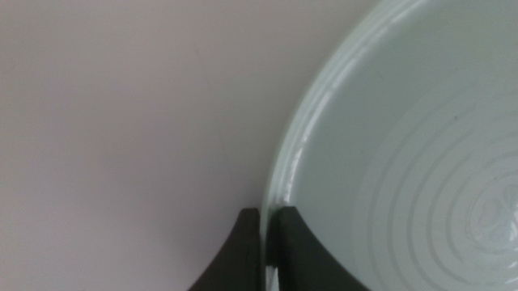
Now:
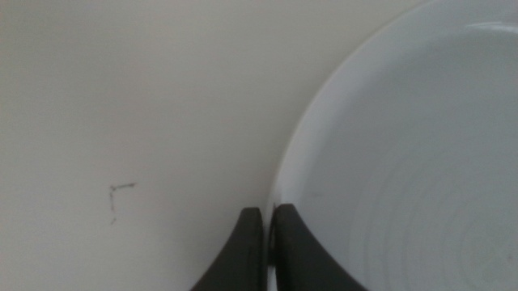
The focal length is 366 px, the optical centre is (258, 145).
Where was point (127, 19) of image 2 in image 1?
out of view
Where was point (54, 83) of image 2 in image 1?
out of view
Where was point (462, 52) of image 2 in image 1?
out of view
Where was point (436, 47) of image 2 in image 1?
out of view
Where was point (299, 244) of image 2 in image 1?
on the gripper
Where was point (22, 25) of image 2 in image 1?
out of view
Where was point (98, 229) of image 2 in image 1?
out of view
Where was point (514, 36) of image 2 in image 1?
out of view
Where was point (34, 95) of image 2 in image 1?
out of view
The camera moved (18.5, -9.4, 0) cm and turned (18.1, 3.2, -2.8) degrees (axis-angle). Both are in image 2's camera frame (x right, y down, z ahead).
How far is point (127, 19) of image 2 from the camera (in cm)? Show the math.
Same point in image 1: out of view, so can't triangulate
Depth by eye ≈ 13.7 cm
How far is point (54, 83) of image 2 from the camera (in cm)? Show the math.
Same point in image 1: out of view, so can't triangulate
Depth by eye ≈ 13.3 cm
